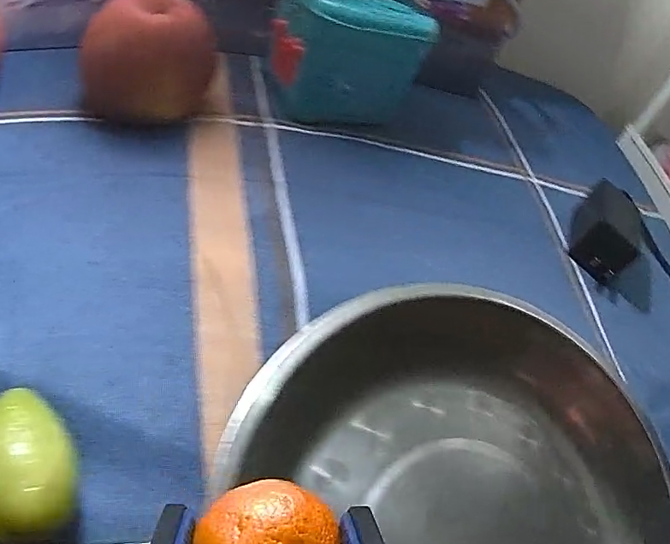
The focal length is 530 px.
The depth of the spot at column 512, row 430 is 234mm.
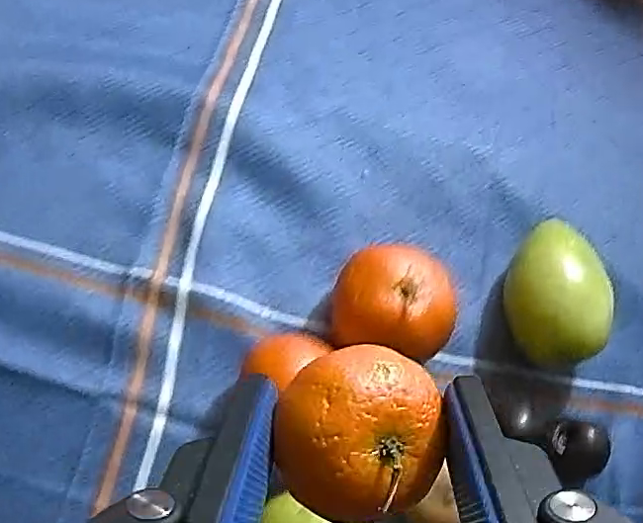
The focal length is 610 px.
The depth of the spot at column 563, row 260 is 190mm.
